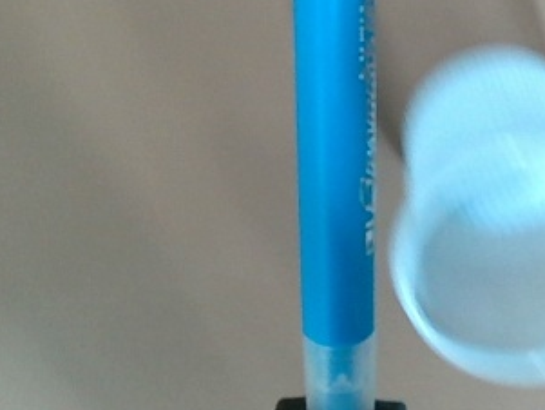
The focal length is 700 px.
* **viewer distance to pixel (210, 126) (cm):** 31.5
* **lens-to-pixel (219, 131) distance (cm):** 31.6
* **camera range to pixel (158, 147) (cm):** 32.5
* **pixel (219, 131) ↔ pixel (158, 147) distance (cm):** 3.0
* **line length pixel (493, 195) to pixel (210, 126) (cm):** 12.6
